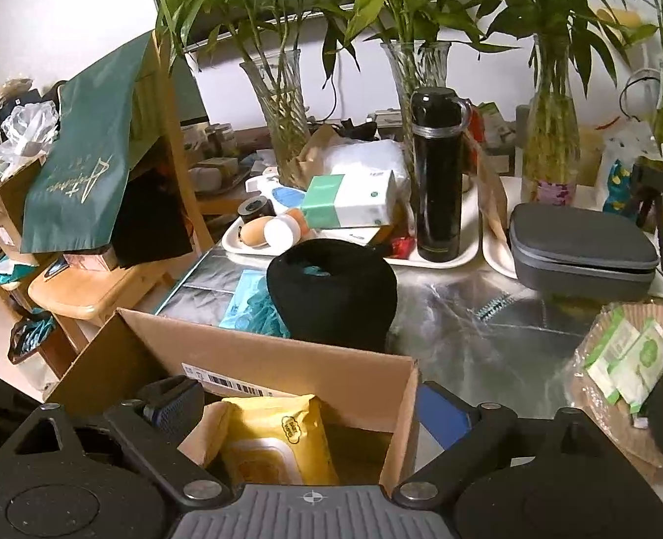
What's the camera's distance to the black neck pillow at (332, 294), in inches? Roughly 14 inches
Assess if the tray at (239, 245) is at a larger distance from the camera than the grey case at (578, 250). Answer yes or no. Yes
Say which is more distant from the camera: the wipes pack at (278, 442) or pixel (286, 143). Pixel (286, 143)
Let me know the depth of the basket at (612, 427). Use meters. Roughly 0.27 meters
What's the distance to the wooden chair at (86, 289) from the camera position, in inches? Roughly 27 inches
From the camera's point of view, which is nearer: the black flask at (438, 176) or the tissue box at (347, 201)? The black flask
